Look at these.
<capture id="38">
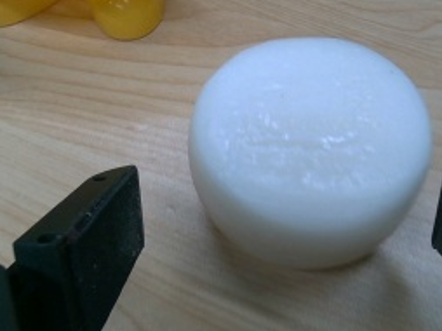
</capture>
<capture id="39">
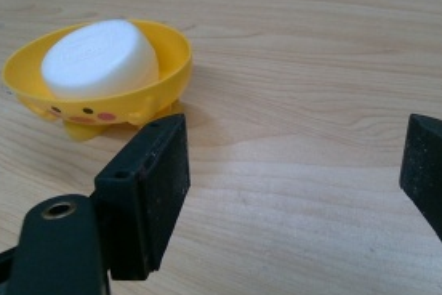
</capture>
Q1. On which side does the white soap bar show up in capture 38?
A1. Right

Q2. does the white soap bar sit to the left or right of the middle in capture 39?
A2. Left

